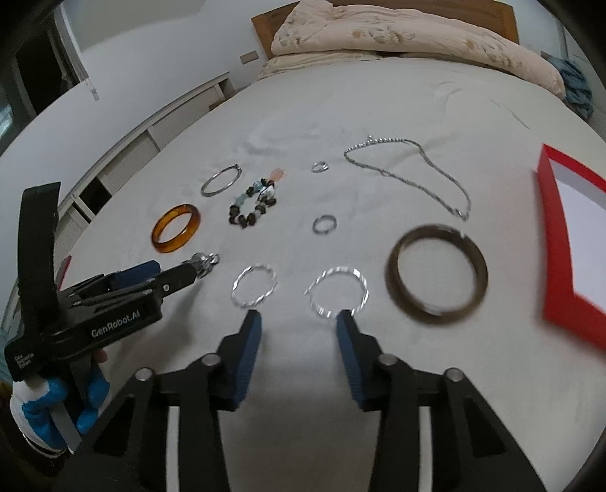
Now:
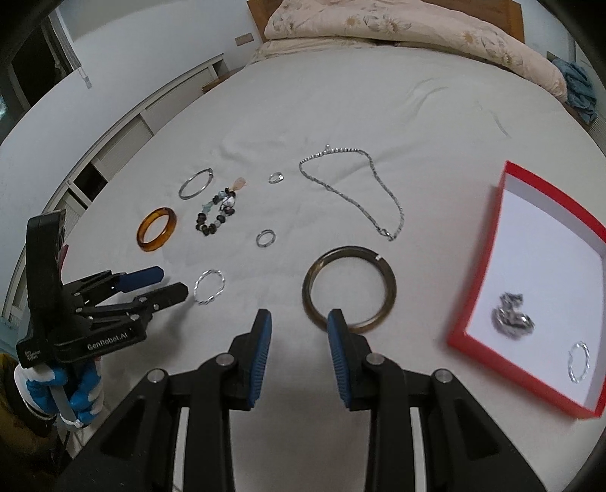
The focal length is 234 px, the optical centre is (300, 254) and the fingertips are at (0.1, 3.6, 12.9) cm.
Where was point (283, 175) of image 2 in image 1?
[328, 164]
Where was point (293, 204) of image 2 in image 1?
[348, 190]
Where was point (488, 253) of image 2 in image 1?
[562, 228]
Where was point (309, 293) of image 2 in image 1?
[399, 277]
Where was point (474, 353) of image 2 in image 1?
[576, 325]
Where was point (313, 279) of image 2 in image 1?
[396, 262]
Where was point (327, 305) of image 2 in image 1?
[419, 289]
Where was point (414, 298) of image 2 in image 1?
[505, 275]
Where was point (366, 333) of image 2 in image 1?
[468, 314]
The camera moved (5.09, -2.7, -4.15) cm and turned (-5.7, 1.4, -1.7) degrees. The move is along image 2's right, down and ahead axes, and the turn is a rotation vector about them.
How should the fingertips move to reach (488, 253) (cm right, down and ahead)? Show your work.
In image 1: (562, 228)
Lens distortion: too large to triangulate
Depth by eye ≈ 13.6 cm
Right of the camera ≈ 14.4 cm
Down from the camera ≈ -0.1 cm
From the fingertips = (right, down, depth) - fingertips = (14.4, -0.1, 13.6) - (0.1, 3.6, 12.9) = (14.3, -3.7, 0.7) cm
Would the fingertips close on that exact spot? no
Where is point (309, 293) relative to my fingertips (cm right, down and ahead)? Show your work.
In image 1: (399, 277)
Lens distortion: small
Corrected for the turn = (399, 277) rotated by (5.7, -1.4, 1.7) degrees = (391, 256)
Parallax in x = 391 - 309 = 82 px
Pixels from centre = 391 - 300 = 91 px
Depth = (focal length * move right - pixels from centre * move ahead) / parallax = (234 * 5.09 - 91 * (-4.15)) / 82 = (1191.06 - (-377.65)) / 82 = 1568.71 / 82 = 19.1 cm
Right of the camera = (x - centre x) * depth / focal length = (309 - 300) * 19.1 / 234 = 0.7 cm
Down from the camera = (y - centre y) * depth / focal length = (293 - 254) * 19.1 / 234 = 3.2 cm
From the fingertips = (right, down, depth) - fingertips = (0.7, 3.2, 19.1) - (0.1, 3.6, 12.9) = (0.6, -0.4, 6.2) cm
Would the fingertips close on that exact spot? no
